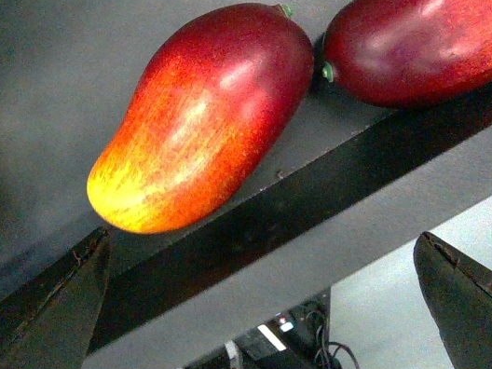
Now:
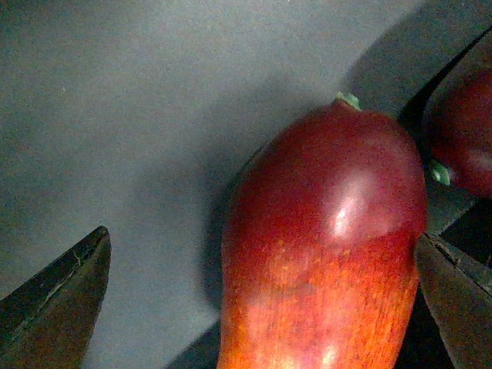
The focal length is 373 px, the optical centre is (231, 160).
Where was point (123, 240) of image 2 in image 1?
[83, 94]
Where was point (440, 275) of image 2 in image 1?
on the gripper
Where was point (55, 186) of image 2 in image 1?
[40, 39]
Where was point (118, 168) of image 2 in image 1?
[90, 34]
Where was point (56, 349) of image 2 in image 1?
on the gripper
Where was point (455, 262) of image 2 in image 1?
on the gripper
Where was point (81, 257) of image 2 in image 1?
on the gripper
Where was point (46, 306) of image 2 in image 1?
on the gripper
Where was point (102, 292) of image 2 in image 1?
on the gripper
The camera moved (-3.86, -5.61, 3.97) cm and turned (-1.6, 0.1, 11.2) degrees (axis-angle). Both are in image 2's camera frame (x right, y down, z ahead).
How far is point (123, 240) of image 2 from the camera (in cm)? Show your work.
In image 1: (83, 94)
Lens distortion: small
Without the rotation = (83, 94) rotated by (1.6, -0.1, -11.2) degrees = (71, 114)
Parallax in y = 114 - 240 = -126 px
Pixels from centre = 114 - 160 = -46 px
Depth = (focal length * move down - pixels from centre * move ahead) / parallax = (373 * (-5.61) - (-46) * 3.97) / (-126) = (-2092.53 - (-182.62)) / (-126) = -1909.91 / (-126) = 15.2 cm
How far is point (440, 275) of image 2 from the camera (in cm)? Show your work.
In image 1: it moves with the camera, so can't triangulate
Estimated depth: about 8.9 cm
